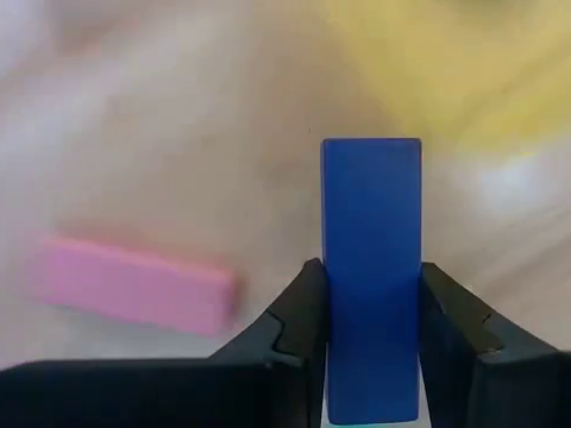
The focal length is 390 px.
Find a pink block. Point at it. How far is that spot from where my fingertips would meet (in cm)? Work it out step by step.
Where the fingertips would meet: at (367, 284), depth: about 11.0 cm
Pink block: at (129, 283), depth: about 15.9 cm
Forward = object depth - fingertip depth = 15.9 - 11.0 = 4.9 cm
Right of the fingertips: about -9.4 cm
Down from the fingertips: about 0.8 cm
Total distance = sqrt(forward^2 + right^2 + down^2) = sqrt(4.9^2 + (-9.4)^2 + 0.8^2) = 10.6 cm
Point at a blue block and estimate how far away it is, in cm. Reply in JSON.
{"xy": [372, 274], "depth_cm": 9.4}
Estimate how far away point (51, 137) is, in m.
0.157
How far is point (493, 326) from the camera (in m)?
0.070
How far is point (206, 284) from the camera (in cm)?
15.4
